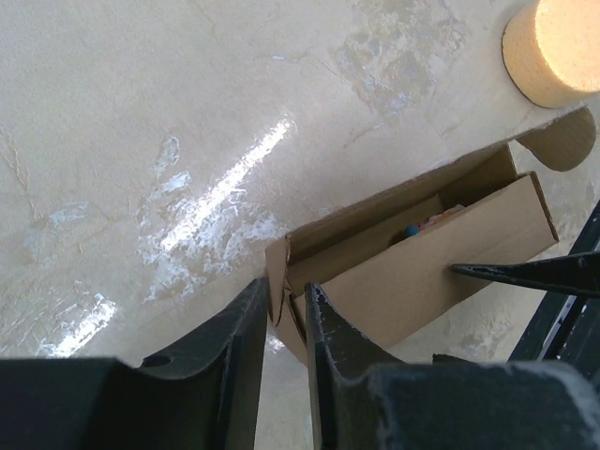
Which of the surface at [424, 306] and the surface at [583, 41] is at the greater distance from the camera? the surface at [583, 41]
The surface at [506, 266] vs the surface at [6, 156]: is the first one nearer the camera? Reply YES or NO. YES
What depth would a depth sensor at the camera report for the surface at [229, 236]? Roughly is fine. roughly 10 inches
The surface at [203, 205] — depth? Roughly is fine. roughly 10 inches
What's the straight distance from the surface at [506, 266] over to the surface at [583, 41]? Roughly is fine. roughly 12 inches
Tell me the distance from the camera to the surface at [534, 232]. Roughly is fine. roughly 9 inches
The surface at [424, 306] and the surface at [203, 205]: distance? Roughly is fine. roughly 6 inches
